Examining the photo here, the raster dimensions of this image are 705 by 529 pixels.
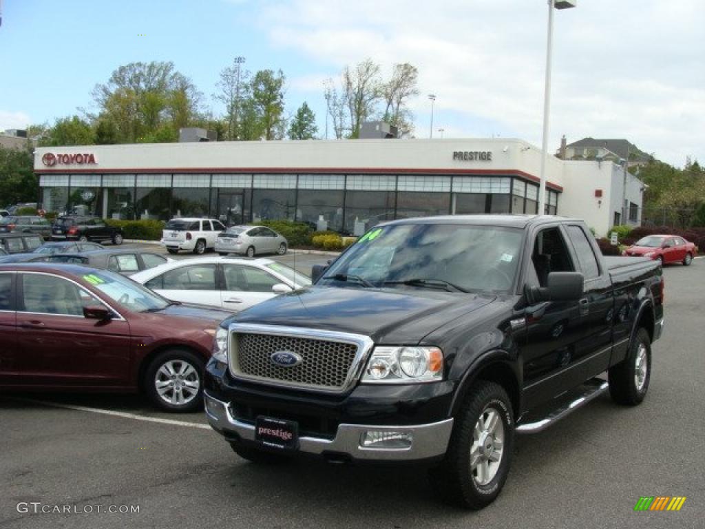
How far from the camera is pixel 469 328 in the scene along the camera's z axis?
433cm

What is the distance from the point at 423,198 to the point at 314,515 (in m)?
32.5

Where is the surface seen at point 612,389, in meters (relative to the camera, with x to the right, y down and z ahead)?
(2.66, 1.28, 7.24)

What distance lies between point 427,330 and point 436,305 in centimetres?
42

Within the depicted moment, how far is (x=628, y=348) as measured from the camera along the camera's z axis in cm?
697

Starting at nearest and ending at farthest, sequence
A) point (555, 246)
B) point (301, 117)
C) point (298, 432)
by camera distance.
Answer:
point (298, 432)
point (555, 246)
point (301, 117)

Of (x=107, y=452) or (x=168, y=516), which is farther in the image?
(x=107, y=452)

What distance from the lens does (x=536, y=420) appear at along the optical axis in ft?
17.2

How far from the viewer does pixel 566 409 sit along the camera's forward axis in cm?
550

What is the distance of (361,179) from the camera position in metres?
37.8

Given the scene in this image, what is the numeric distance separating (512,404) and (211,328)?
3.38 metres

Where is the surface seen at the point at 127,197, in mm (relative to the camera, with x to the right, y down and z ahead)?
(-14425, -4307, 45438)

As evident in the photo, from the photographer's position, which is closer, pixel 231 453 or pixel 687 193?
pixel 231 453

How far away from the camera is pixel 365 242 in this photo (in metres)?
5.86

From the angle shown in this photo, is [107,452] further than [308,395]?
Yes

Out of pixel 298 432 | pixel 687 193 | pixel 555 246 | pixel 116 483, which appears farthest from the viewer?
pixel 687 193

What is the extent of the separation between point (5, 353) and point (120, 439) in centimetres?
187

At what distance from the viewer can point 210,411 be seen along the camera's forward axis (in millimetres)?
4617

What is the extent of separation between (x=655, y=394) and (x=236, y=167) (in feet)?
115

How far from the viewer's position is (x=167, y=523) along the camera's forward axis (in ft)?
13.7

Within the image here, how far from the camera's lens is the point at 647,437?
6168 millimetres

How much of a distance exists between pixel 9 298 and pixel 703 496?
6423mm

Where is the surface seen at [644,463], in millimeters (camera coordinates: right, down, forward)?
(2246, 1526, 5441)
